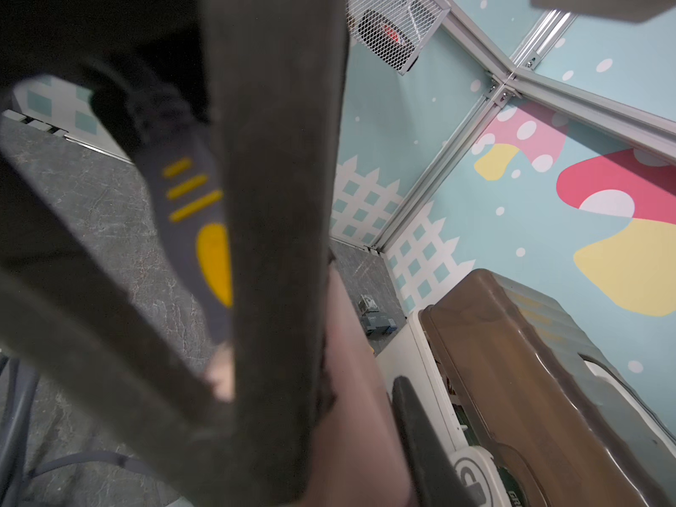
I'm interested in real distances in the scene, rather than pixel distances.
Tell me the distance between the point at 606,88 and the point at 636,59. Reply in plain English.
Somewhere around 40 millimeters.
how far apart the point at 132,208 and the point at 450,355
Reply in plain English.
Around 440 millimeters, point to point.
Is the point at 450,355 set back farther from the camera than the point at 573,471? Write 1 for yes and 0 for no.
1
